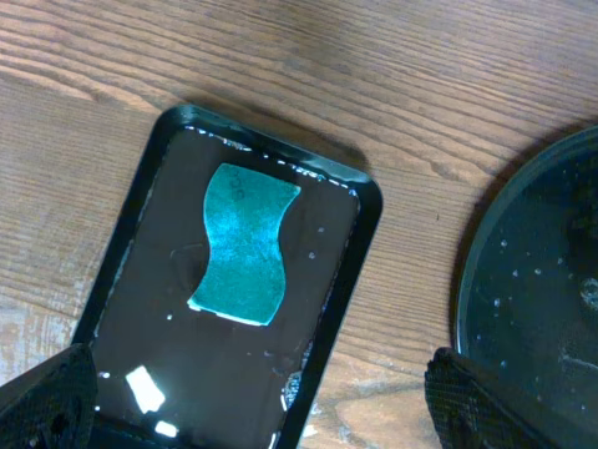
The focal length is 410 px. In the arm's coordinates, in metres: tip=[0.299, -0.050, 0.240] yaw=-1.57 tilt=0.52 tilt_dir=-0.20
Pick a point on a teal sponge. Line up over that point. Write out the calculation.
Teal sponge: pixel (246, 243)
Where the gripper would land: (228, 284)
Offset right in the picture ≈ 0.014 m
Offset up in the picture ≈ 0.031 m
Picture right, in the arm's axes = (cos(yaw), sin(yaw)) = (cos(-1.57), sin(-1.57)) = (0.001, -1.000)
Picture up, in the arm's axes = (-sin(yaw), cos(yaw)) = (1.000, 0.001)
Move = offset right * picture right + offset up * picture up = 0.014 * (0.001, -1.000) + 0.031 * (1.000, 0.001) = (0.031, -0.014) m
Goal = tip + move = (0.299, -0.050) + (0.031, -0.014) = (0.330, -0.064) m
Distance to move = sqrt(0.031^2 + (-0.014)^2) = 0.034 m
Lined up already (within 0.02 m)? 0.034 >= 0.02, so no
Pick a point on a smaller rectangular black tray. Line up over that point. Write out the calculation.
Smaller rectangular black tray: pixel (128, 251)
Where the gripper would land: (228, 284)
Offset right in the picture ≈ -0.080 m
Offset up in the picture ≈ 0.024 m
Picture right, in the arm's axes = (cos(yaw), sin(yaw)) = (cos(-1.57), sin(-1.57)) = (0.001, -1.000)
Picture up, in the arm's axes = (-sin(yaw), cos(yaw)) = (1.000, 0.001)
Move = offset right * picture right + offset up * picture up = -0.080 * (0.001, -1.000) + 0.024 * (1.000, 0.001) = (0.024, 0.080) m
Goal = tip + move = (0.299, -0.050) + (0.024, 0.080) = (0.323, 0.030) m
Distance to move = sqrt(0.024^2 + 0.080^2) = 0.084 m
Lined up already (within 0.02 m)? 0.084 >= 0.02, so no
